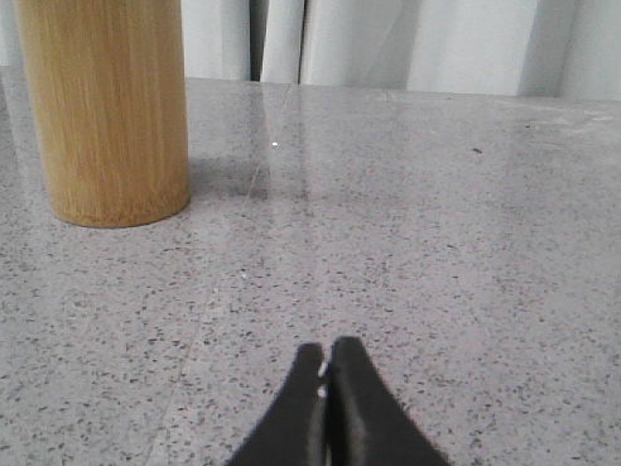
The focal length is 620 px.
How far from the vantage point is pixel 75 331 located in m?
0.263

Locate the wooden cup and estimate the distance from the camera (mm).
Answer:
(106, 95), 311 mm

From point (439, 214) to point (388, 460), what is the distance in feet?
1.039

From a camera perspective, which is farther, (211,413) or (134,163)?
(134,163)

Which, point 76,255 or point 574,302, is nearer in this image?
point 574,302

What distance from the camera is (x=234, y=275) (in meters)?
0.306

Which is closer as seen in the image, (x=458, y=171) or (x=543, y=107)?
(x=458, y=171)

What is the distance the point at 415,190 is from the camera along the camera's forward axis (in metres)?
0.415

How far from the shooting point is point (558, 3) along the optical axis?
2.045ft

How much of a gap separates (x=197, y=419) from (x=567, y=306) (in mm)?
178

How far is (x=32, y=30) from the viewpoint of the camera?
0.989 feet

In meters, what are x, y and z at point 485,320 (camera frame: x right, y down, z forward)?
(0.079, 0.039, 0.280)

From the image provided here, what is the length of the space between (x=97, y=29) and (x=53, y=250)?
11.2 centimetres

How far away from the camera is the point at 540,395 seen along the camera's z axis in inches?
9.31

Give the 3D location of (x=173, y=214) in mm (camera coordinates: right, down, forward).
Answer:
(-80, -11, 365)

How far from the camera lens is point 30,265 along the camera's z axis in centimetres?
30.8

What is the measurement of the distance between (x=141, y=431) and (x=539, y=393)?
146 millimetres

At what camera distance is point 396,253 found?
0.334m
